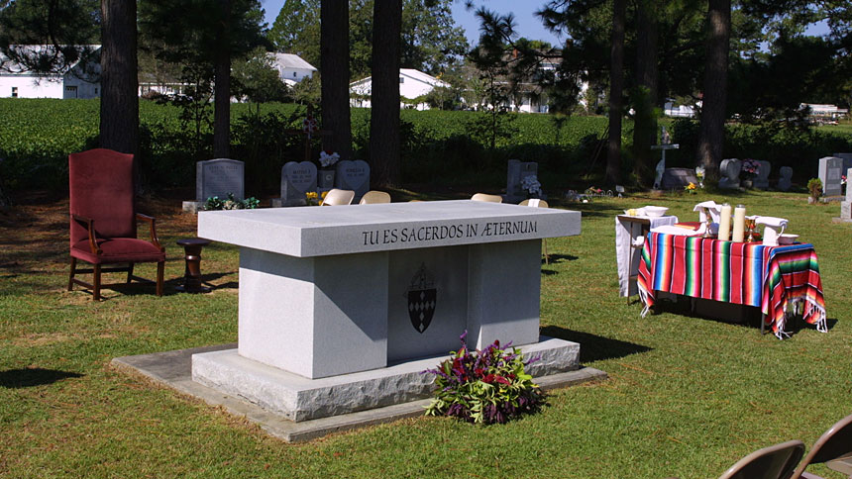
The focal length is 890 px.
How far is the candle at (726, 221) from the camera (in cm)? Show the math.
Edge pixels: (728, 203), (723, 240)
Physical size ≈ 35.9 cm
Apparent size = √((728 − 723)² + (240 − 203)²) = 37 px
Distance from the camera = focal length × physical size ÷ apparent size = 890 × 35.9 ÷ 37 = 863.5 cm
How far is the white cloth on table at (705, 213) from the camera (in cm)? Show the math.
Edge pixels: (692, 210), (721, 210)
Physical size ≈ 28.1 cm
Apparent size = 721 − 692 = 29 px
Distance from the camera = focal length × physical size ÷ apparent size = 890 × 28.1 ÷ 29 = 862.4 cm
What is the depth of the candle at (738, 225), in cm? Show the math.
Edge pixels: (740, 204), (738, 242)
Physical size ≈ 35.4 cm
Apparent size = √((740 − 738)² + (242 − 204)²) = 38 px
Distance from the camera = focal length × physical size ÷ apparent size = 890 × 35.4 ÷ 38 = 829.1 cm
